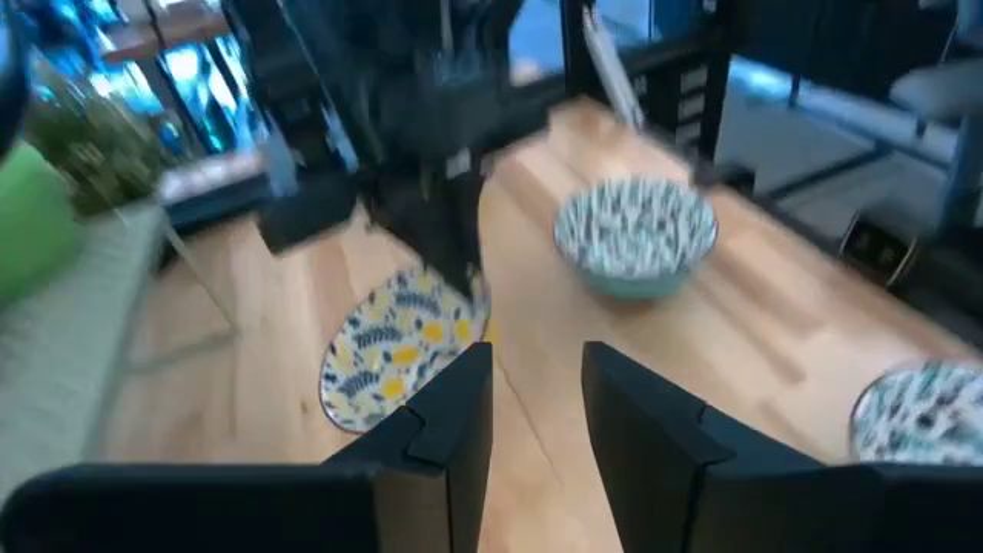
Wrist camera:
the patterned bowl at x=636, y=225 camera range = 43 cm
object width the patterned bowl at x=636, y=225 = 12 cm
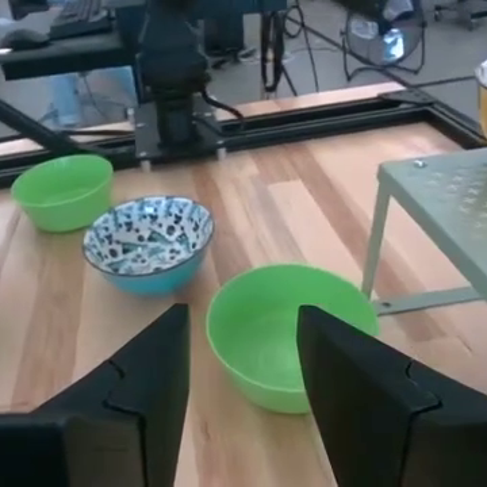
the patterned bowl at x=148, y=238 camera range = 45 cm
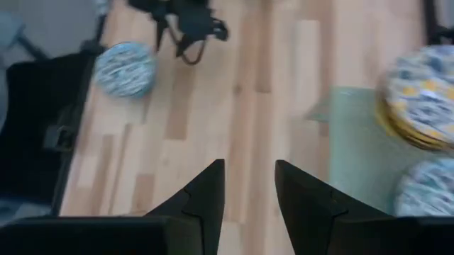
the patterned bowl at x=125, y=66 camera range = 49 cm
